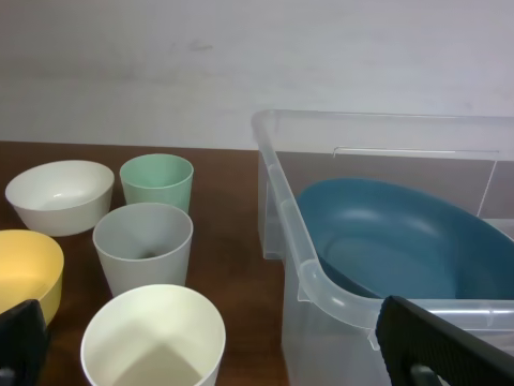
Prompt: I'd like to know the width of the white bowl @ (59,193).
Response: About 11.3 centimeters.

